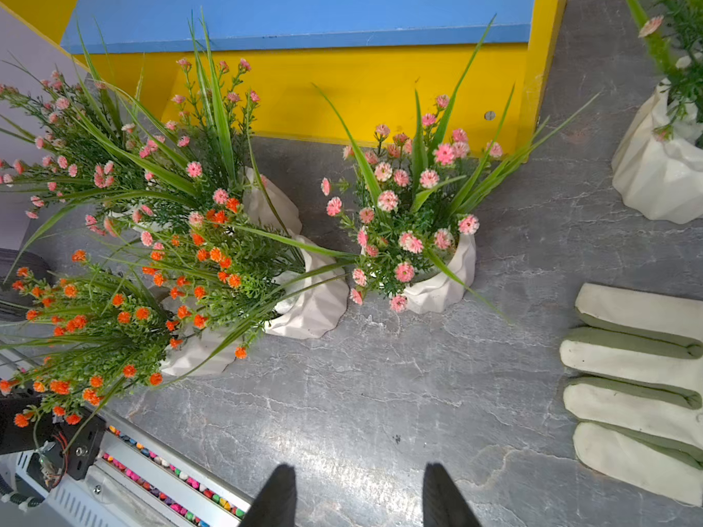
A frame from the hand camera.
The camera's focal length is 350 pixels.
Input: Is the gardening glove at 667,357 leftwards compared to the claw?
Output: Nope.
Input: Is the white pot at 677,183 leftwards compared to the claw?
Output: Nope.
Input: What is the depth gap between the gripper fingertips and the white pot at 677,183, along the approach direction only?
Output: Approximately 17.6 cm.
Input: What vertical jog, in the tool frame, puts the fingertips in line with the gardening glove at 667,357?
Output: 6.6 cm down.
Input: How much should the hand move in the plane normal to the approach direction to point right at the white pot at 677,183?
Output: 21.4 cm right and 4.3 cm up.
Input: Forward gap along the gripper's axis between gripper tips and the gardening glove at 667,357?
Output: Approximately 14.5 cm.
